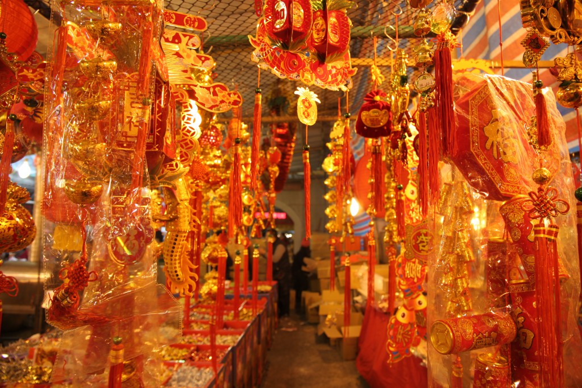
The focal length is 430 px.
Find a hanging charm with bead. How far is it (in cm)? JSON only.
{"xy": [308, 120], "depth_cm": 103.8}
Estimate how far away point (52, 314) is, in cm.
65.4
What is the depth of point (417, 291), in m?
1.358
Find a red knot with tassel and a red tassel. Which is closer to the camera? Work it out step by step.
Red knot with tassel: at (256, 134), depth ≈ 101.0 cm
Red tassel: at (548, 306), depth ≈ 66.4 cm
Comparison: 66.4 < 101.0
Closer to the camera: red tassel
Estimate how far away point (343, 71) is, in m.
1.005
